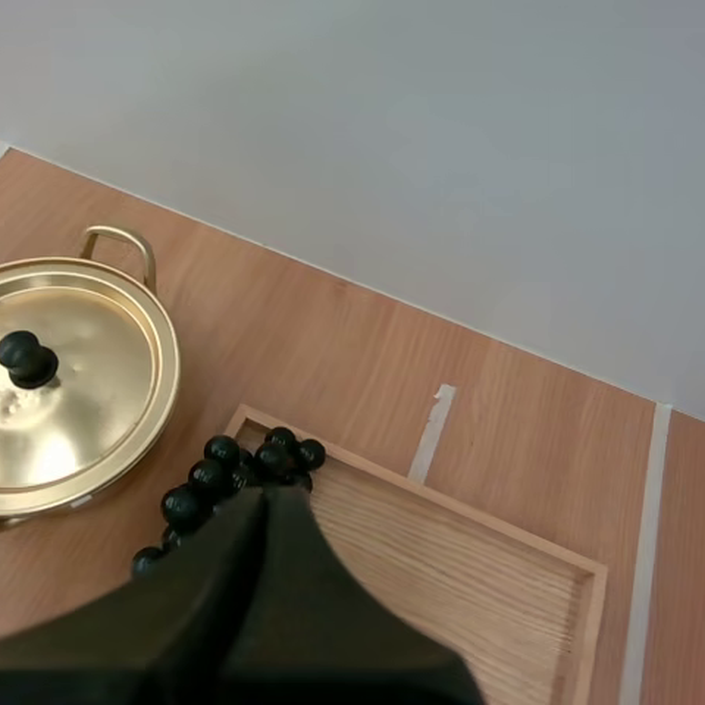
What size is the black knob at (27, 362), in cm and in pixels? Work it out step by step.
Physical size: about 3.3 cm
Opposite edges: (4, 338), (47, 382)
Size in the image = sqrt((47 - 4)^2 + (382 - 338)^2) = 62 px
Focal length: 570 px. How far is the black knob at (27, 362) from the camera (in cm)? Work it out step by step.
Distance = focal length * physical size / size in the image = 570 * 3.3 / 62 = 30.3 cm
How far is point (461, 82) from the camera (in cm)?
30.4
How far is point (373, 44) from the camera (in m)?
0.306
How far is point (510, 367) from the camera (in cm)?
45.3
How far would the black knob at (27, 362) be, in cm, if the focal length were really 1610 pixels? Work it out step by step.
Distance = focal length * physical size / size in the image = 1610 * 3.3 / 62 = 85.7 cm
